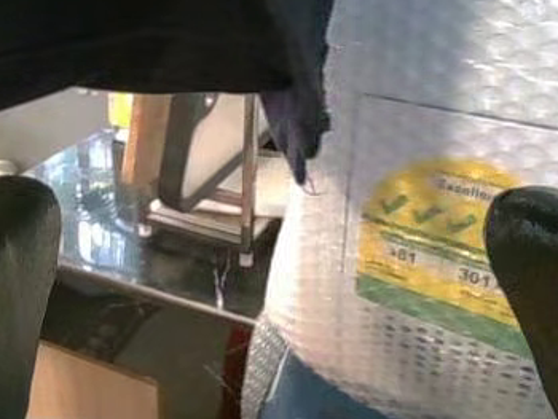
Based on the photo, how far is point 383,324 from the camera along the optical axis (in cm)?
31.3

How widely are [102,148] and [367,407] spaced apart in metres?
0.542

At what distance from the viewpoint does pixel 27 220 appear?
0.081 metres

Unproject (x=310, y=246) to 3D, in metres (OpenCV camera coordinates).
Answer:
(0.014, 0.017, 0.311)

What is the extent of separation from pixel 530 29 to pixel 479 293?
11.2 cm

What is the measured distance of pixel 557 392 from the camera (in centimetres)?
9.1

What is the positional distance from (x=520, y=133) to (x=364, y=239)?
0.280 feet

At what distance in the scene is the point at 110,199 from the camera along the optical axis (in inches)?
26.57

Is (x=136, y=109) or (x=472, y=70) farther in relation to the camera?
(x=136, y=109)

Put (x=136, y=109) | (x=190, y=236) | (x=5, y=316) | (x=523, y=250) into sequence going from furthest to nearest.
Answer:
(x=190, y=236) > (x=136, y=109) > (x=523, y=250) > (x=5, y=316)

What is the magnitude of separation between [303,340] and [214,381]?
0.217m

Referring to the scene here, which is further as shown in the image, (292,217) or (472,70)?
(292,217)

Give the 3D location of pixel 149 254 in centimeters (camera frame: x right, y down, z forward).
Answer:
(-12.1, 4.1, 58.6)

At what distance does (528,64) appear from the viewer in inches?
8.71

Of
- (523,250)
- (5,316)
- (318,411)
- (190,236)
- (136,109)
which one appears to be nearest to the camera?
(5,316)

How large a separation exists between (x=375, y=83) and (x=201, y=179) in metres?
0.280

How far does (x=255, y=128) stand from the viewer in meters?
0.539

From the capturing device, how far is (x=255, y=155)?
553mm

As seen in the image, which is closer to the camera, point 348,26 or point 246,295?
point 348,26

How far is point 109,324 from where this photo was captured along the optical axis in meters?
0.571

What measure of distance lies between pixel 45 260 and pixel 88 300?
50.4 centimetres

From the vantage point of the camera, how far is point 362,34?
24.2 centimetres

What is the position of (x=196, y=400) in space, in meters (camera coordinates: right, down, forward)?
(-0.072, 0.163, 0.564)
